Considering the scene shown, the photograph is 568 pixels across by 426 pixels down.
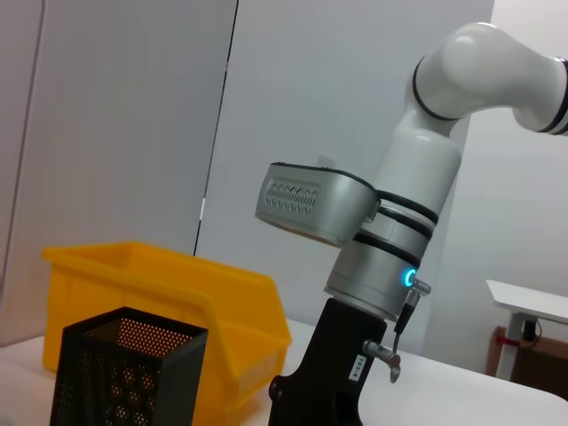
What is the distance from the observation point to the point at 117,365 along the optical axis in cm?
33.7

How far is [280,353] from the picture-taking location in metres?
0.547

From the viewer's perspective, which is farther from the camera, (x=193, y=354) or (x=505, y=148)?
(x=505, y=148)

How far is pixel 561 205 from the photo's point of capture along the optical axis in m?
2.580

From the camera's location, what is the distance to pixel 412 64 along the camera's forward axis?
0.825m

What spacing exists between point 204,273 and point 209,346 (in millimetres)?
155

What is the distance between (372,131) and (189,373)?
56.8 centimetres

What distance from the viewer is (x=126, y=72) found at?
67.8cm

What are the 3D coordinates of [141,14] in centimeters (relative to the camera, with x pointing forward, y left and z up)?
(68.5, 17.1, 25.3)

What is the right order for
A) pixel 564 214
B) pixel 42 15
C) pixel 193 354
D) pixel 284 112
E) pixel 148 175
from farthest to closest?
pixel 564 214
pixel 284 112
pixel 148 175
pixel 42 15
pixel 193 354

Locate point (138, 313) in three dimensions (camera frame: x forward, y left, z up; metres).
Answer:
(0.408, 0.105, -0.074)

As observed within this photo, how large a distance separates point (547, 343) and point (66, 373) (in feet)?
8.278

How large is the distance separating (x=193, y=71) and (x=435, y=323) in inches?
90.42

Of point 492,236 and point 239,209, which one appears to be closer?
point 239,209

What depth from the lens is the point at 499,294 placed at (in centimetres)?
207.7

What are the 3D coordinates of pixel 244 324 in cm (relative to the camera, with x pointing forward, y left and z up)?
(58.0, 3.6, -11.7)

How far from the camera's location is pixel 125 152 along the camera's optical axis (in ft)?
2.320

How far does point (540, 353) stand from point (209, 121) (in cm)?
198.4

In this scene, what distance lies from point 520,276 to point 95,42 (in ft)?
8.167

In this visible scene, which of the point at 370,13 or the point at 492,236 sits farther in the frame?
the point at 492,236

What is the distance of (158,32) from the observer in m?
0.727

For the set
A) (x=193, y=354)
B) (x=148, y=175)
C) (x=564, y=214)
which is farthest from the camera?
(x=564, y=214)

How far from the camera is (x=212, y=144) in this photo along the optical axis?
0.924 metres
